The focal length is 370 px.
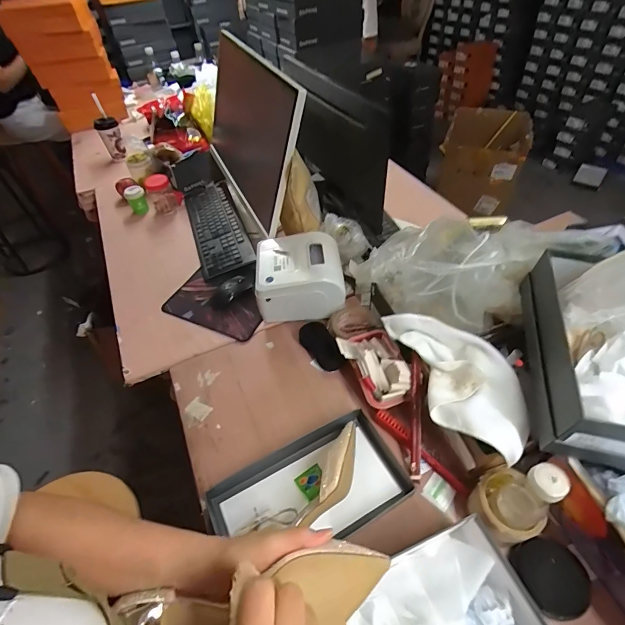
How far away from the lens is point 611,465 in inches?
18.67

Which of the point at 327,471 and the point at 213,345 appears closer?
the point at 327,471

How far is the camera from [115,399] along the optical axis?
150.8 cm

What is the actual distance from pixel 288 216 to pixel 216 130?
630 mm

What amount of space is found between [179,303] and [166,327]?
0.086 metres

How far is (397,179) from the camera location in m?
0.989

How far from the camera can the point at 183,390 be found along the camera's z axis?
757mm

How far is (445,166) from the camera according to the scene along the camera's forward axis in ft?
6.383

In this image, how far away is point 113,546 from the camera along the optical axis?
1.069 ft

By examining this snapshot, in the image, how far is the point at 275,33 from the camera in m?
1.511

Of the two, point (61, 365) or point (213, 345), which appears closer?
point (213, 345)

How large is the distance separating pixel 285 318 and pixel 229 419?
253mm

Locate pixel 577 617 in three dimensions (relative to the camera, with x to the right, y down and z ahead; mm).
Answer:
(354, 407, 489)

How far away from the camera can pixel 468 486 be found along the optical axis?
1.934 feet

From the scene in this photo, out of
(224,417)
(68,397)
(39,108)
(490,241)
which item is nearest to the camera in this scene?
(490,241)

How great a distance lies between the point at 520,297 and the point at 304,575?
1.826 ft

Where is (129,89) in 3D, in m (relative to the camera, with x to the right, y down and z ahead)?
(-0.845, -1.033, 1.695)

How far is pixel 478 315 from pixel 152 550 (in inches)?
23.25

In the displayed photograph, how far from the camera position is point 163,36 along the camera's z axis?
65.73 inches

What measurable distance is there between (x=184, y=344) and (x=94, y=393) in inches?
38.37

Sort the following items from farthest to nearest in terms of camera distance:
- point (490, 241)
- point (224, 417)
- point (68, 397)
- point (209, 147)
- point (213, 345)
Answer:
point (68, 397) → point (209, 147) → point (213, 345) → point (224, 417) → point (490, 241)

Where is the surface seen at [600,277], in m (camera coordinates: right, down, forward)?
(0.374, -0.046, 0.476)

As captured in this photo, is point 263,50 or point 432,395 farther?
point 263,50
